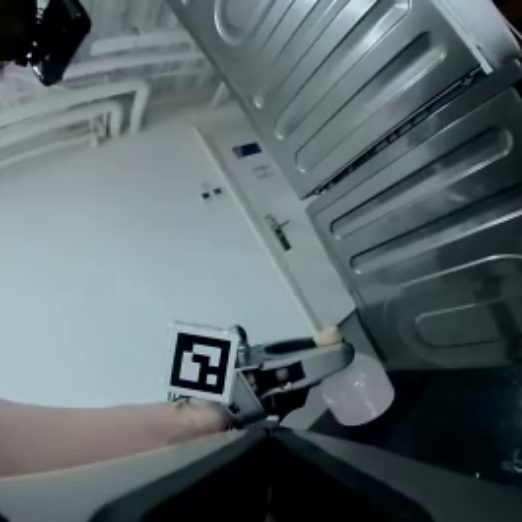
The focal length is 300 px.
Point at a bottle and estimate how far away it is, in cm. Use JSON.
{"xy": [357, 394], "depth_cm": 31.5}
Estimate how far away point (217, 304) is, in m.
2.070
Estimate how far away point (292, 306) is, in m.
2.368
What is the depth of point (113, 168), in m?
1.913
